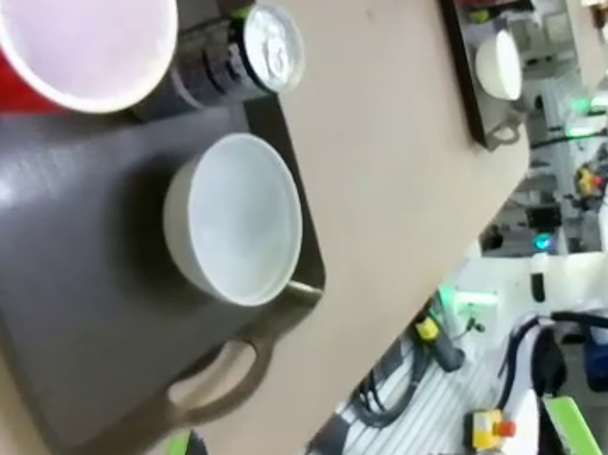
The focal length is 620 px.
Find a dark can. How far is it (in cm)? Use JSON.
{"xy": [238, 56], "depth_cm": 32.0}
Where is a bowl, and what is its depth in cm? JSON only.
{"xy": [231, 216], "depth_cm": 43.4}
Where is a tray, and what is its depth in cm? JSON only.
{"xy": [58, 192], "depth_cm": 34.3}
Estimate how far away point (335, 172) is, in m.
0.61
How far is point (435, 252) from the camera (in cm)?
80.1
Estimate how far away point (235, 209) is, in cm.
43.6
